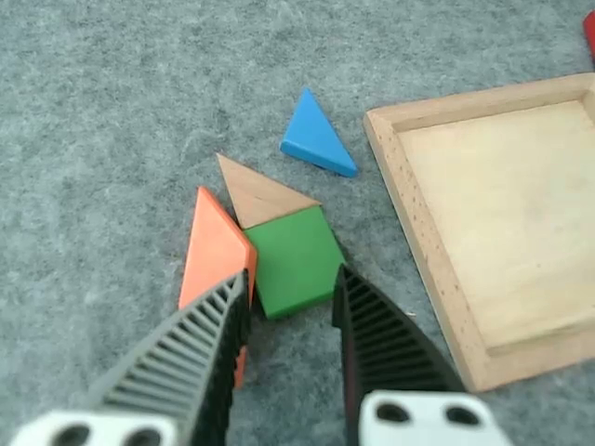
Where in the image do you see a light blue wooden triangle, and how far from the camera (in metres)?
(315, 139), 0.172 metres

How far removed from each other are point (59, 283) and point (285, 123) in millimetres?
113

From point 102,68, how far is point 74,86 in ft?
0.05

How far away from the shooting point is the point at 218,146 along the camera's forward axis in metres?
0.18

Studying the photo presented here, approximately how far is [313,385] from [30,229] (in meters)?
0.12

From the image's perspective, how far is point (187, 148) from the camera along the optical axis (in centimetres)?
18.3

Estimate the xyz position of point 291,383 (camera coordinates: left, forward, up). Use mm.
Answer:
(-1, 150, -58)

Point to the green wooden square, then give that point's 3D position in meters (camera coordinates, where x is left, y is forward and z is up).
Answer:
(293, 260), at (-0.002, 0.154, -0.015)

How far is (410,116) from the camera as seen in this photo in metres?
0.18

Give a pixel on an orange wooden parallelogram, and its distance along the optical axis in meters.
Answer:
[212, 256], 0.151 meters

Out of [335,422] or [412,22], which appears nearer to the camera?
[335,422]

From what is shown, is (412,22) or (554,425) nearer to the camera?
(554,425)

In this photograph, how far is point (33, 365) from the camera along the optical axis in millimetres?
147

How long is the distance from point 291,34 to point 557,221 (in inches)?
5.73

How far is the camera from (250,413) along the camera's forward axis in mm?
146

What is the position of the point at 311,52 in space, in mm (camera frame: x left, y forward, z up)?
(-11, 203, 80)

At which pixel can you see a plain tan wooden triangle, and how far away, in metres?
[261, 195], 0.159 metres

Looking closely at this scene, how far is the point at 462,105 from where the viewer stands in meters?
0.19

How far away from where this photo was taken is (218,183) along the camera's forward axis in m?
0.18

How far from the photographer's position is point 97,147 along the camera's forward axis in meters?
0.18
